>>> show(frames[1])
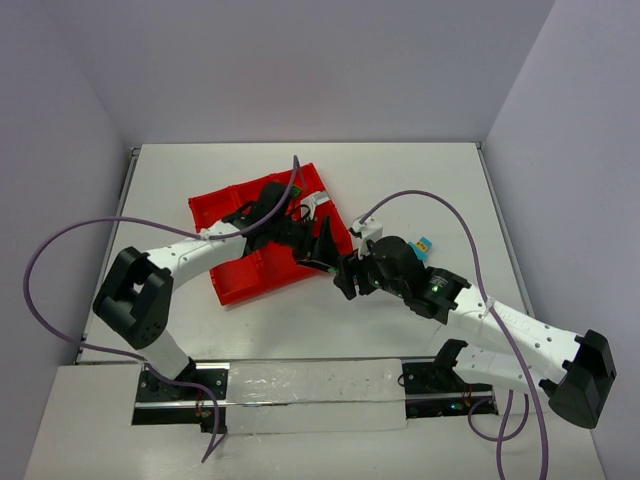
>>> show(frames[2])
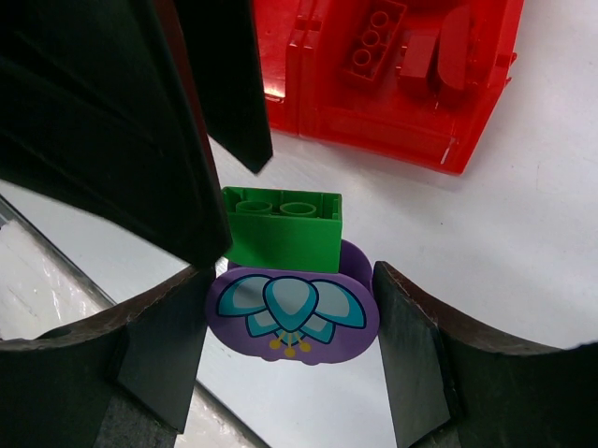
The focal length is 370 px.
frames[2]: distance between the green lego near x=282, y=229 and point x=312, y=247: 11 mm
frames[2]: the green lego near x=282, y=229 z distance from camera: 115 mm
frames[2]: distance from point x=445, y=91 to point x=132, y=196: 238 mm
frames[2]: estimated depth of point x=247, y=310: 126 mm
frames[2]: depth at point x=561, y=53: 267 mm
